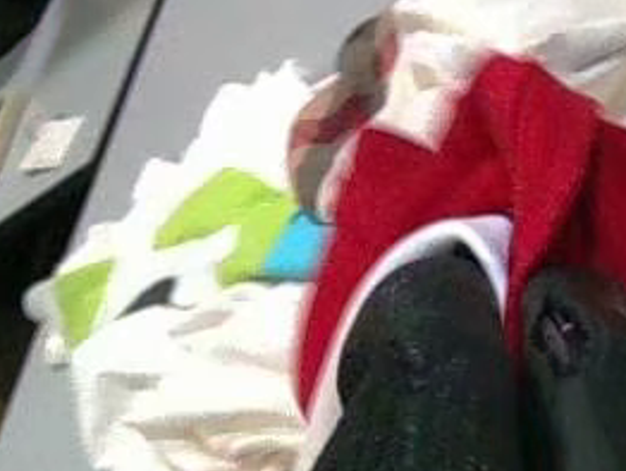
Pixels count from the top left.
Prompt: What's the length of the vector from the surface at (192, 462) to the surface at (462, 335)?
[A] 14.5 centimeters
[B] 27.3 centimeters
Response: B

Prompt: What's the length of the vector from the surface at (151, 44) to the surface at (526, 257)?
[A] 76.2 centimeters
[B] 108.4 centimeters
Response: A

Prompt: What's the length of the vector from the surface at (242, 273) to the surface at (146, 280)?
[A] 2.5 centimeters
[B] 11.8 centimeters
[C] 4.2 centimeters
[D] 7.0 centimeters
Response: B

